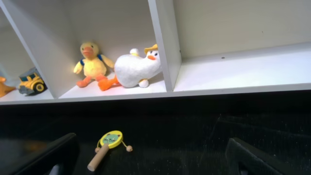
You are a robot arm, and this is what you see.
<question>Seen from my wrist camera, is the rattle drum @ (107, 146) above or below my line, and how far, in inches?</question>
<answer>7.4 down</answer>
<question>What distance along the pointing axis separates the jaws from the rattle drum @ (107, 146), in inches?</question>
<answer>6.2</answer>
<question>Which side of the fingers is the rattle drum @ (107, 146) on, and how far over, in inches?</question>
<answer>3.9 left</answer>
